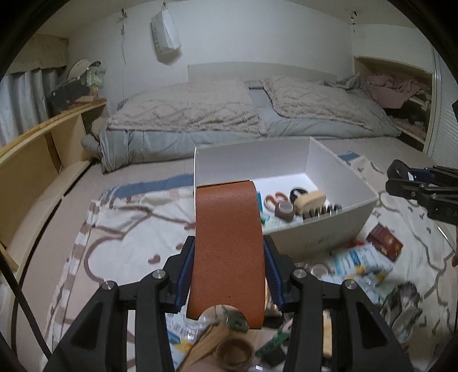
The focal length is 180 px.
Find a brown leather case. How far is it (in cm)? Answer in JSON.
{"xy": [228, 271], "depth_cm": 9.2}
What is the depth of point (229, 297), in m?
0.086
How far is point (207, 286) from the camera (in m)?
0.088
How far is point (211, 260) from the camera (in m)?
0.095
